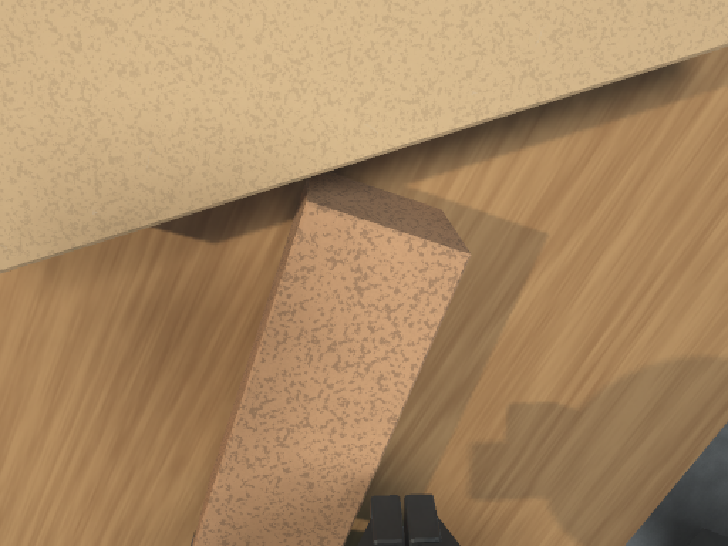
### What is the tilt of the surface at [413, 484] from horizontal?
approximately 0 degrees

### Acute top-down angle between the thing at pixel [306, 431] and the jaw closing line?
approximately 69 degrees

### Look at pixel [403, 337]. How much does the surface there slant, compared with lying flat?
approximately 0 degrees

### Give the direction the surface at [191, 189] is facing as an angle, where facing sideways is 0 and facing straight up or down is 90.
approximately 90 degrees

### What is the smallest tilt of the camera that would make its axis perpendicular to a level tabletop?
approximately 22 degrees

